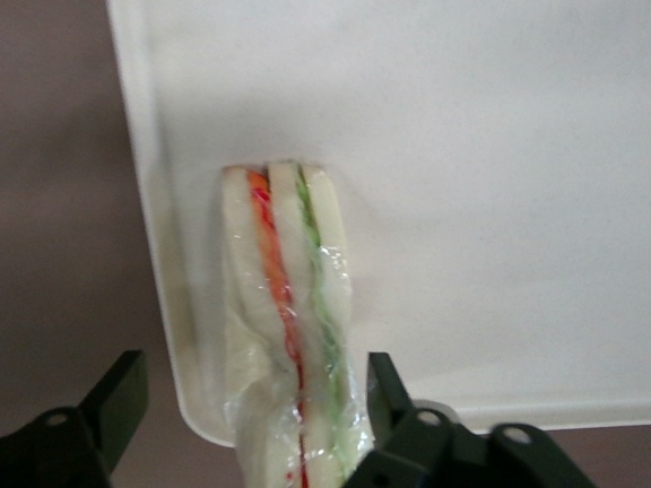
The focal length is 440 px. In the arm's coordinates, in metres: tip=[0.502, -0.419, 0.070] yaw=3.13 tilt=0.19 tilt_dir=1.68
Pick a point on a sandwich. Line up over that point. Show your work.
Sandwich: at (289, 286)
Where the gripper would land: (261, 339)
Offset right in the image ≈ 0.012 m
Offset up in the image ≈ 0.019 m
Image right, in the arm's axes = (cos(yaw), sin(yaw)) = (cos(3.13), sin(3.13)) = (-1.000, 0.012)
Image up, in the arm's axes = (-sin(yaw), cos(yaw)) = (-0.012, -1.000)
Move = offset right × image right + offset up × image up = 0.012 × (-1.000, 0.012) + 0.019 × (-0.012, -1.000) = (-0.012, -0.019) m
New position = tip + move = (0.502, -0.419) + (-0.012, -0.019) = (0.490, -0.438) m
Length of the move = √((-0.012)² + (-0.019)²) = 0.022 m
Lined up before moving (within 0.02 m)? 0.022 ≥ 0.02, so no
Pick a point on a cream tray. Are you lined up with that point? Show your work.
Cream tray: at (470, 172)
Where the gripper would land: (261, 339)
Offset right in the image ≈ 0.100 m
Offset up in the image ≈ 0.055 m
Image right, in the arm's axes = (cos(yaw), sin(yaw)) = (cos(3.13), sin(3.13)) = (-1.000, 0.012)
Image up, in the arm's axes = (-sin(yaw), cos(yaw)) = (-0.012, -1.000)
Move = offset right × image right + offset up × image up = 0.100 × (-1.000, 0.012) + 0.055 × (-0.012, -1.000) = (-0.101, -0.054) m
New position = tip + move = (0.502, -0.419) + (-0.101, -0.054) = (0.401, -0.473) m
Length of the move = √((-0.101)² + (-0.054)²) = 0.115 m
Lined up (within 0.02 m)? 0.115 ≥ 0.02, so no
